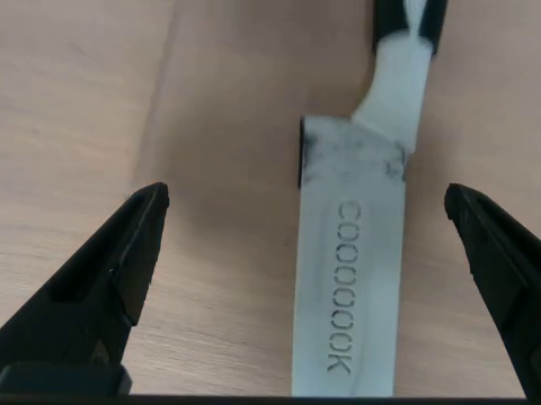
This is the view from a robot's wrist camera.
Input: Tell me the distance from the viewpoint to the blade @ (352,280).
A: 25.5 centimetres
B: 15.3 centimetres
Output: B: 15.3 centimetres
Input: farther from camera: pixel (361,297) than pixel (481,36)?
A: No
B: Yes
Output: A: No
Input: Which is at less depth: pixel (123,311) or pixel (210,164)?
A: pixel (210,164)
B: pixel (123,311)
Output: B: pixel (123,311)
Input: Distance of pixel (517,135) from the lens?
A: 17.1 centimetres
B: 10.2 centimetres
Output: A: 17.1 centimetres
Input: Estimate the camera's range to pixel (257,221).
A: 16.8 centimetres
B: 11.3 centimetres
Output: A: 16.8 centimetres
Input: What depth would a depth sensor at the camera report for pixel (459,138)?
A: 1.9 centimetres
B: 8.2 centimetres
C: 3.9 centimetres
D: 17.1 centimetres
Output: D: 17.1 centimetres
